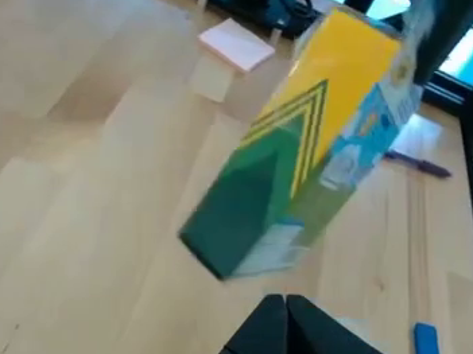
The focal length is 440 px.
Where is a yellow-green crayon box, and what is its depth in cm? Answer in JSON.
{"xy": [342, 104], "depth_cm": 14.4}
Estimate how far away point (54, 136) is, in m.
0.39
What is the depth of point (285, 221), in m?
0.16
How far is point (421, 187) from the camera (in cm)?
52.3
